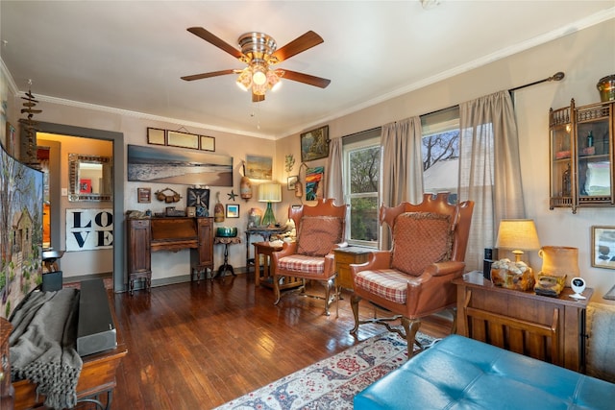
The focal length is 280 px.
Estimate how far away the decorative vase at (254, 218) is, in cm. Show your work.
Endpoints: (254, 207), (254, 227)
Actual size ≈ 37.6 cm
Size in the image = 227 − 207 = 20 px
Depth = focal length × actual size ÷ size in the image = 280 × 37.6 ÷ 20 = 526.4 cm
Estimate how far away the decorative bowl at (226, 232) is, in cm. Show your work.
Endpoints: (215, 231), (237, 232)
Actual size ≈ 37.1 cm
Size in the image = √((237 − 215)² + (232 − 231)²) = 22 px
Depth = focal length × actual size ÷ size in the image = 280 × 37.1 ÷ 22 = 472.2 cm
